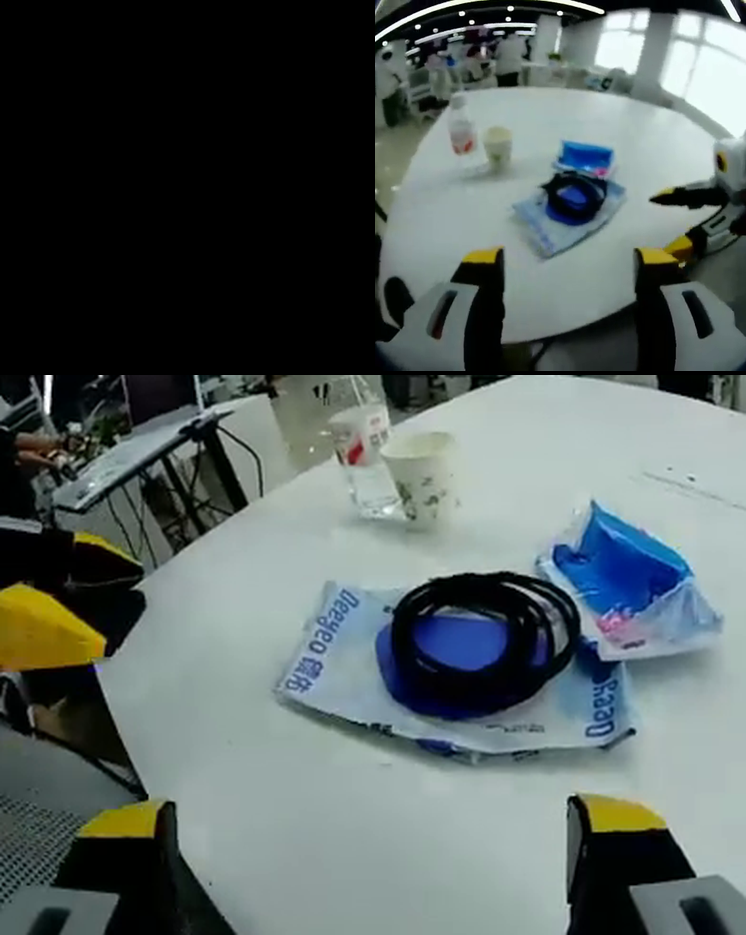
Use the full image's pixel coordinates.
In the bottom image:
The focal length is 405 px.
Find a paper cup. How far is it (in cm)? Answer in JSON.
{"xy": [421, 478], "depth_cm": 31.6}
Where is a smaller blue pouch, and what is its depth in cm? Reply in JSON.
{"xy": [619, 576], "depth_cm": 22.6}
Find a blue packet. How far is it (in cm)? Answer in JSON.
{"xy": [343, 661], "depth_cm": 26.0}
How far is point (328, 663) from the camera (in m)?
0.259
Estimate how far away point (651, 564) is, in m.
0.192
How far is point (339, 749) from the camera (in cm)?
21.9
